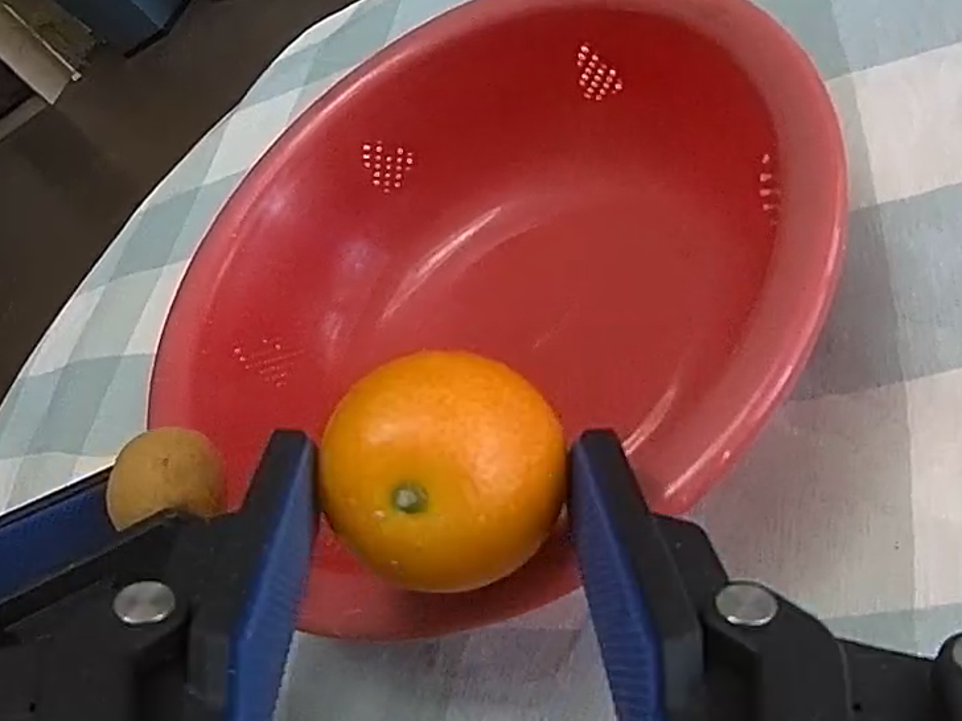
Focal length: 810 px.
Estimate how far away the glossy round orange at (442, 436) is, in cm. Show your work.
Real size ≈ 3.5 cm
Opposite edges: (442, 351), (442, 592)
Size in pixels = 592 - 351 = 241 px
Distance = focal length × real size / size in pixels = 810 × 3.5 / 241 = 11.8 cm
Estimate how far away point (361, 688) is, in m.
0.19
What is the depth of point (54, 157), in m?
2.48
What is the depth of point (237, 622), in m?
0.08
